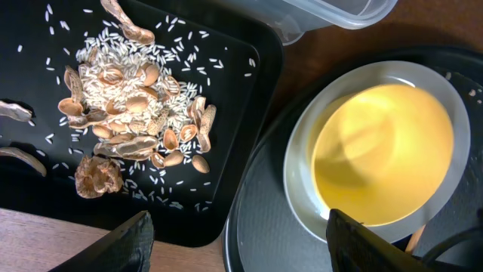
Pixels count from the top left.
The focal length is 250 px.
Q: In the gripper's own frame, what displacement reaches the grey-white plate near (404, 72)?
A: Go 14.6 centimetres to the right, 2.8 centimetres up and 14.9 centimetres forward.
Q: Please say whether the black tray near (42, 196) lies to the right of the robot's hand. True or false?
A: false
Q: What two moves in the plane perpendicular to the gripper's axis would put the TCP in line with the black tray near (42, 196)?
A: Aligning the claw with the black tray near (42, 196) in the gripper frame takes 16.3 centimetres to the left and 6.0 centimetres down.
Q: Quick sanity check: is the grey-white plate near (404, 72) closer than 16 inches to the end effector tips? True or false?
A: true
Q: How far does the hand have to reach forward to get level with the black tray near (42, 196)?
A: About 8.6 centimetres along the axis.
